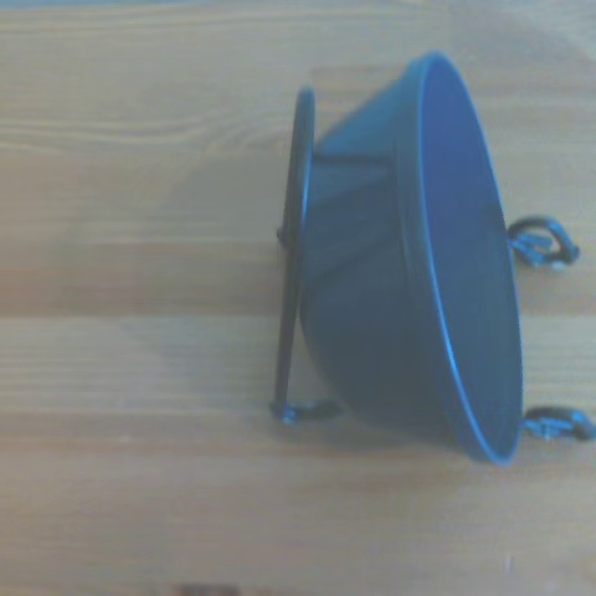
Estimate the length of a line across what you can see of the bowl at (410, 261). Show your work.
Real size: about 10.5 cm
Edge pixels: (354, 110), (426, 443)
Size in pixels = sqrt((426 - 354)^2 + (443 - 110)^2) = 341 px
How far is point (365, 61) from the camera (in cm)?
36.2
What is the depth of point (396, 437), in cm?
29.6
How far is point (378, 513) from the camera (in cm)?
28.7
